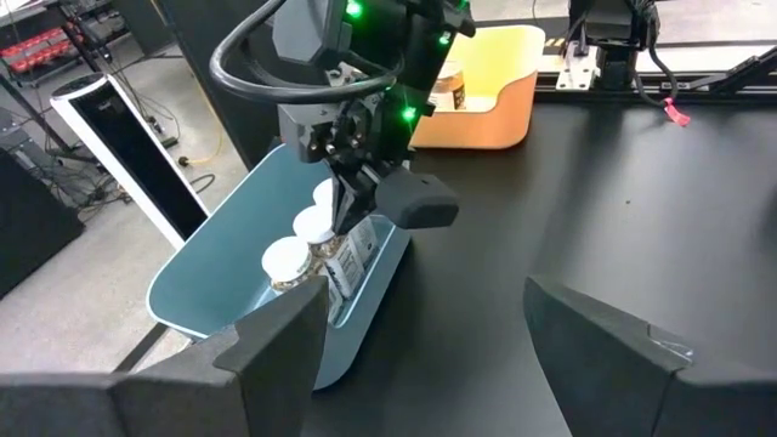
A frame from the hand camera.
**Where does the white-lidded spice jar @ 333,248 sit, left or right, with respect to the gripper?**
left

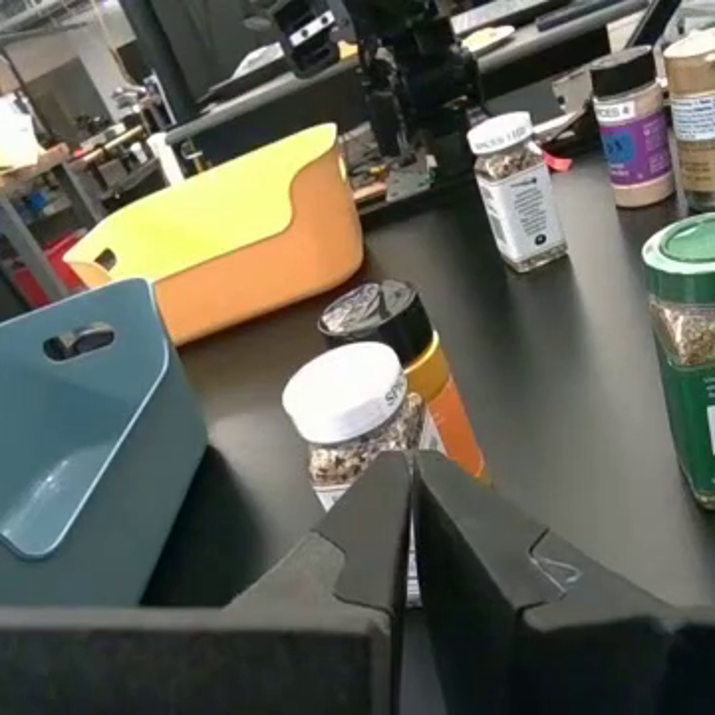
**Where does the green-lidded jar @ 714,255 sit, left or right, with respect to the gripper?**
right

